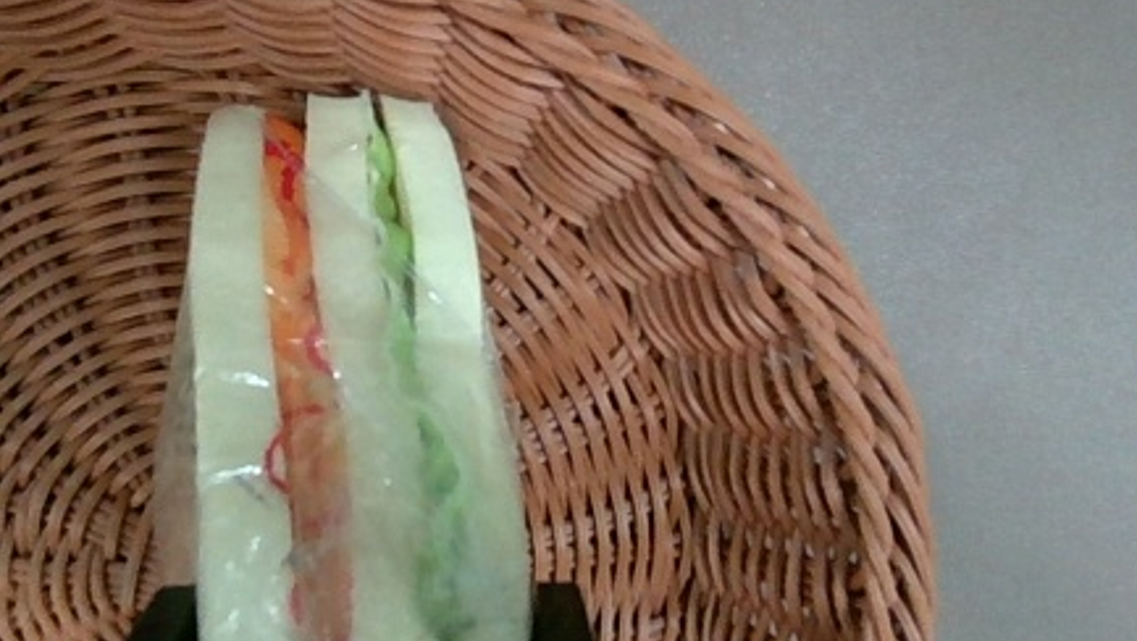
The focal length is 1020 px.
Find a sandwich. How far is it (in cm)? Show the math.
Pixel: (363, 552)
Endpoints: (194, 483), (516, 463)
Size in pixels = √((516 − 194)² + (483 − 463)²) = 323 px
Actual size ≈ 4.8 cm
Distance from the camera = focal length × actual size ÷ size in pixels = 1020 × 4.8 ÷ 323 = 15.2 cm
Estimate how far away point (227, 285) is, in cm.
16.1
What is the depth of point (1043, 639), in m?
0.259
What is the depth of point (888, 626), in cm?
20.0
